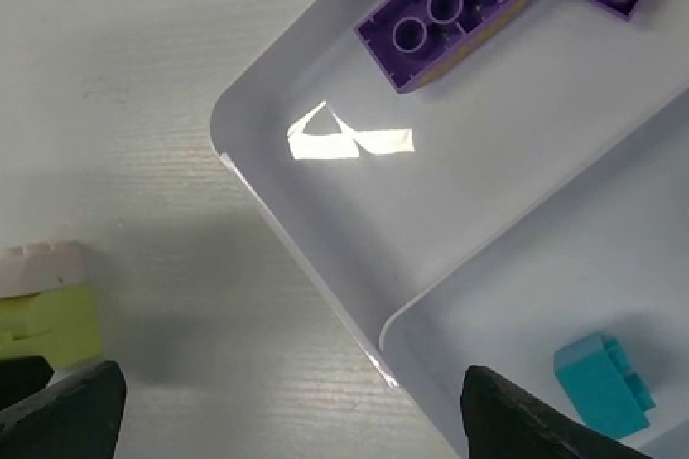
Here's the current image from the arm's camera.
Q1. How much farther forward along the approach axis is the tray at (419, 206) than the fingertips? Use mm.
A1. 122 mm

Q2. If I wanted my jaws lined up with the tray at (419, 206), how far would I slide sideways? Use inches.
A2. right 1.9 in

